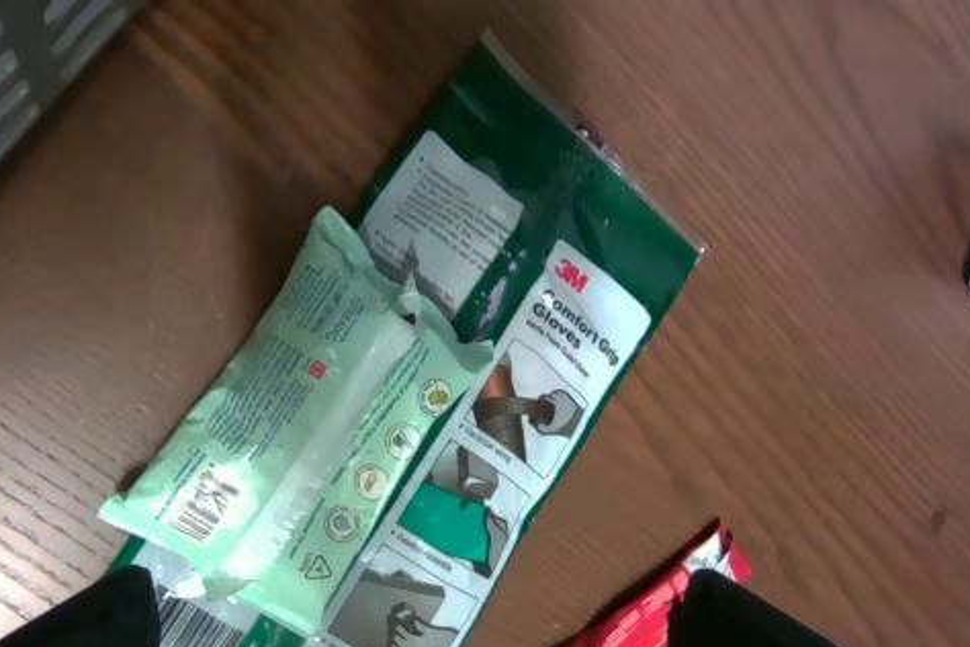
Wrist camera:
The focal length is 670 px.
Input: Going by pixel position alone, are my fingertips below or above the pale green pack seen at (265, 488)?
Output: below
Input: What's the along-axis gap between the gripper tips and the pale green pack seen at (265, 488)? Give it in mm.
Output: approx. 108 mm
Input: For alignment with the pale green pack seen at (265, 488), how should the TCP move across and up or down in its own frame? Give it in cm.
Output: left 4.8 cm, down 5.9 cm
